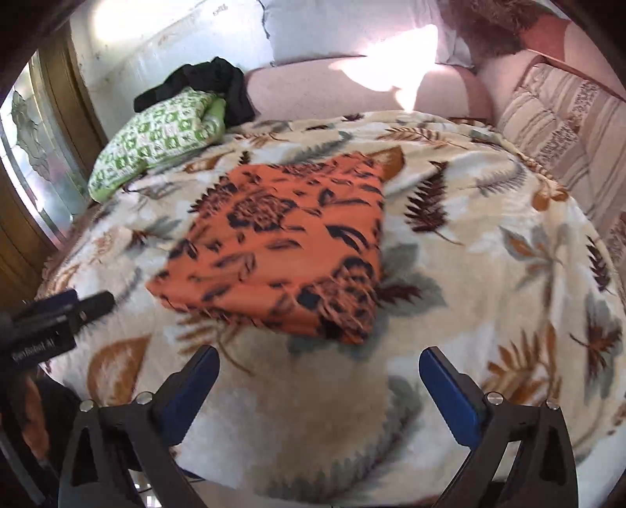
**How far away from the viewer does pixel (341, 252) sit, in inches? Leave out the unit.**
8.2

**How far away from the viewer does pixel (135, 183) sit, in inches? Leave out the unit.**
20.1

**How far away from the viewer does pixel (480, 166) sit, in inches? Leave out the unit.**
14.0

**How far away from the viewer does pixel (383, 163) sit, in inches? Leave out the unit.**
15.4

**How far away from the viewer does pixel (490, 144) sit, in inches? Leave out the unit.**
16.5

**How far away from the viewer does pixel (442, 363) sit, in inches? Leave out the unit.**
3.5

